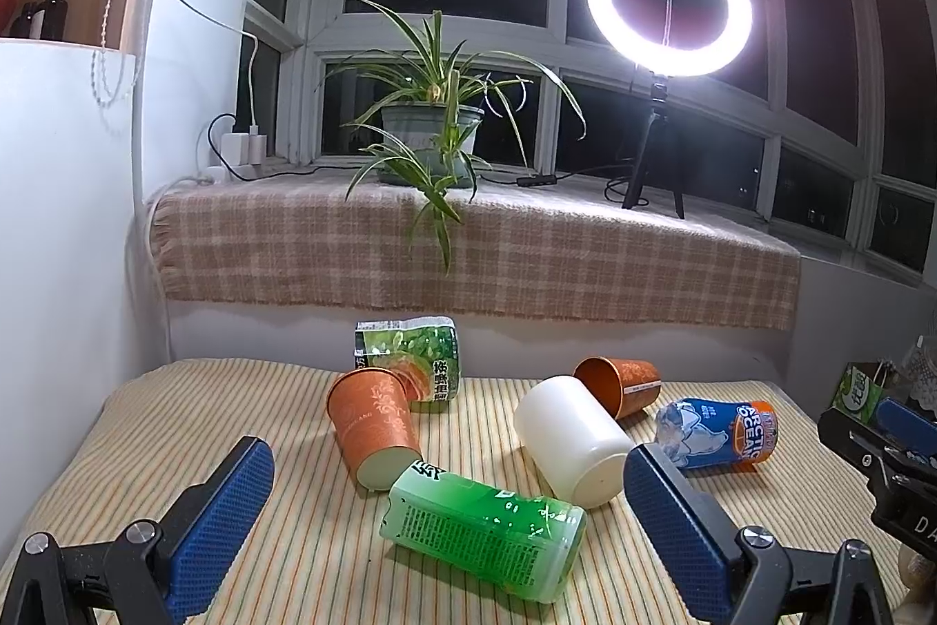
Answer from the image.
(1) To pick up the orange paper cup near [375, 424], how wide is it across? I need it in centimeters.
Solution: 6.1
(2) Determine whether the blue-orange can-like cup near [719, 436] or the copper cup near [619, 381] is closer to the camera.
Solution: blue-orange can-like cup
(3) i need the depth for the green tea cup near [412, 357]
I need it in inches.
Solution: 15.0
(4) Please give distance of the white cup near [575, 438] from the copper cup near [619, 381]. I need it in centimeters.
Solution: 11.0
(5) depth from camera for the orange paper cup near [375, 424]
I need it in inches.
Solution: 11.8
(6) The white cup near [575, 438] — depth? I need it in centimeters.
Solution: 28.8
